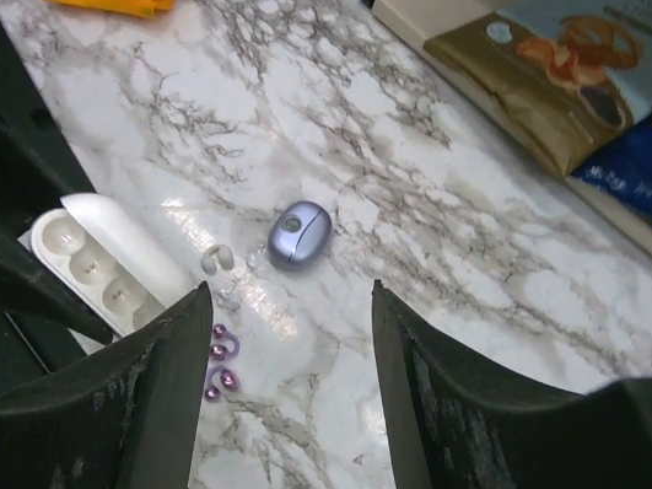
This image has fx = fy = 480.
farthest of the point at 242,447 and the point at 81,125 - the point at 81,125
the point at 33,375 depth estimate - 37.6 centimeters
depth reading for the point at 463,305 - 43.0 centimeters
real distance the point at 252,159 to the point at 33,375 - 26.1 centimeters
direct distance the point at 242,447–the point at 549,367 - 26.5 centimeters
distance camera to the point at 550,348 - 42.3 centimeters
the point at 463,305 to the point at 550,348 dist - 8.2 centimeters
